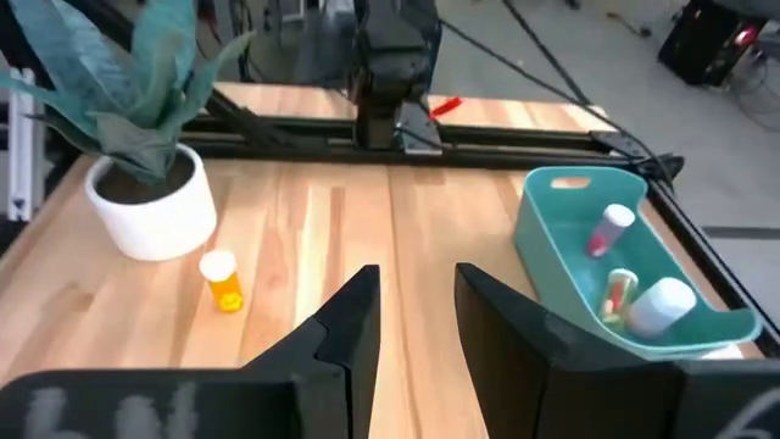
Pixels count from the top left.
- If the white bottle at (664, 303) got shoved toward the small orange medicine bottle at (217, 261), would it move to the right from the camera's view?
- No.
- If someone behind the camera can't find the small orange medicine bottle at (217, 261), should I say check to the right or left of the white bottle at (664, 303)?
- Left.
